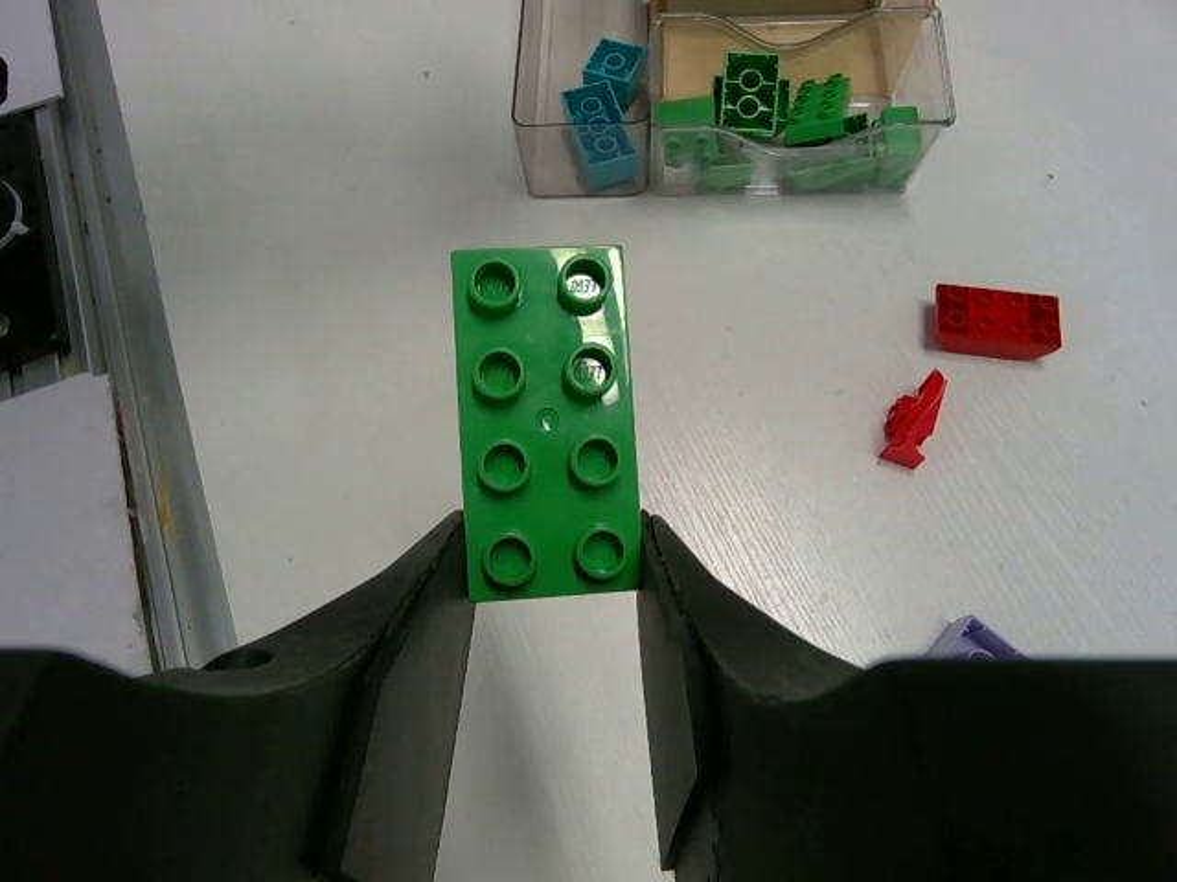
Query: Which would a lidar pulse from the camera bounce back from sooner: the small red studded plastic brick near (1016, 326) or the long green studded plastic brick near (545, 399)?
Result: the long green studded plastic brick
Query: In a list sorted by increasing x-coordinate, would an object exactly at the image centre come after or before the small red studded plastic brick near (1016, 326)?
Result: before
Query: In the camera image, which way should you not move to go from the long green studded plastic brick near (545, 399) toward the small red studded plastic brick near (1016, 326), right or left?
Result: left
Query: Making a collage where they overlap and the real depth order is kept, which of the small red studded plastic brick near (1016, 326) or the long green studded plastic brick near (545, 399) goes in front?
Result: the long green studded plastic brick
